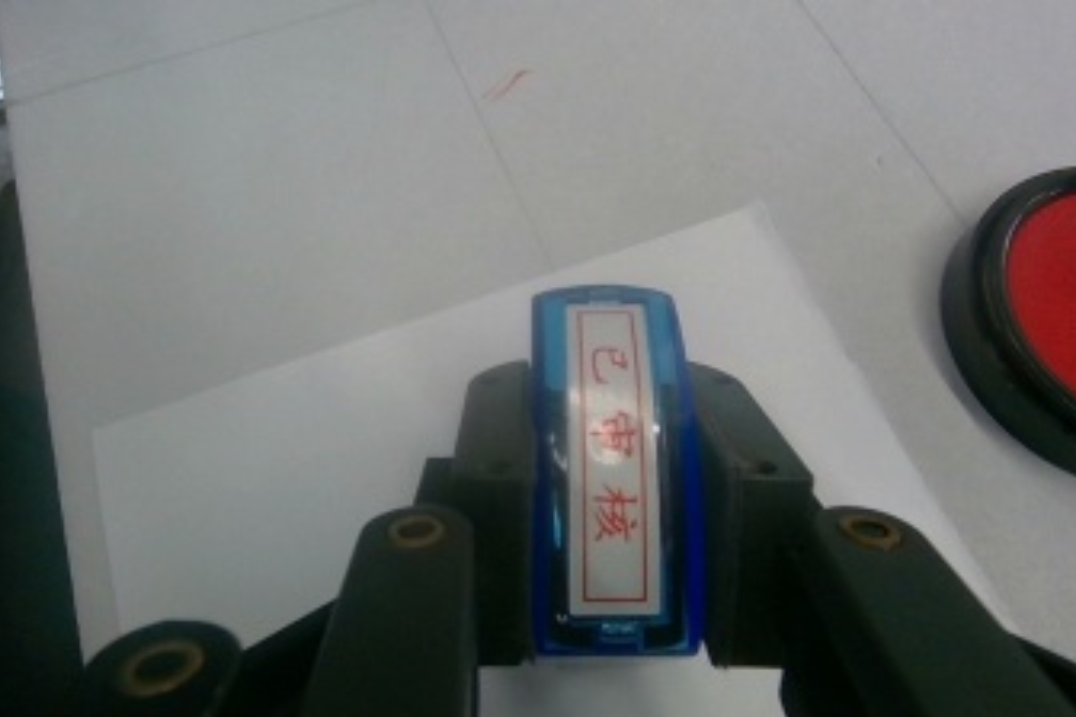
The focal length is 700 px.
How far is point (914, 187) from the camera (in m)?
0.162
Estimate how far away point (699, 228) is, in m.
0.157
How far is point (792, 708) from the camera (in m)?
0.075
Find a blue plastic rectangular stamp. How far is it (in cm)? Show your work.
Position in the image: (616, 497)
Edge pixels: (614, 286), (619, 654)
Size in pixels = sqrt((619 - 614)^2 + (654 - 286)^2) = 368 px
Real size: about 4.7 cm
Distance from the camera = focal length * real size / size in pixels = 700 * 4.7 / 368 = 8.9 cm
